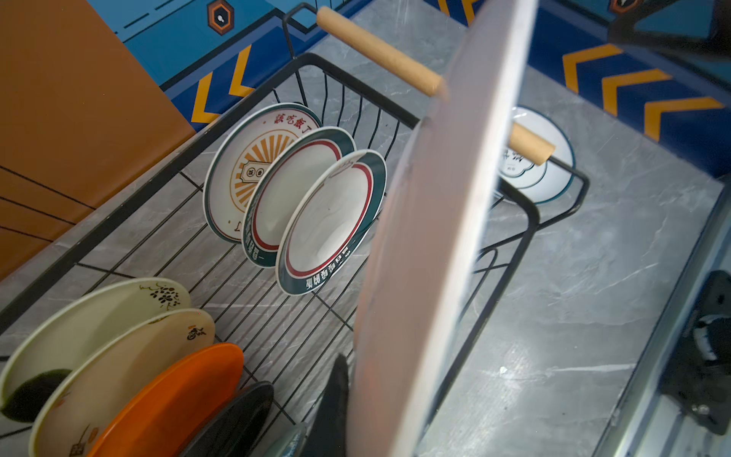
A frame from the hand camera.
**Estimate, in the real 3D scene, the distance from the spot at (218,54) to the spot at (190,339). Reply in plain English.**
approx 16.2 inches

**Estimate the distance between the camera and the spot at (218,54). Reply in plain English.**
Around 16.8 inches.

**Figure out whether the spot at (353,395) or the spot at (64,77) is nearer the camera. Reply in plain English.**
The spot at (353,395) is closer to the camera.

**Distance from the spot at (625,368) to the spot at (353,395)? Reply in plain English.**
The distance is about 18.1 inches.

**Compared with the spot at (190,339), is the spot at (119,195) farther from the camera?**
yes

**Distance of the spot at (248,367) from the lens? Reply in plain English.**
Estimated at 13.2 inches.

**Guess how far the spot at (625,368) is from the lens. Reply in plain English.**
It's roughly 13.1 inches from the lens.

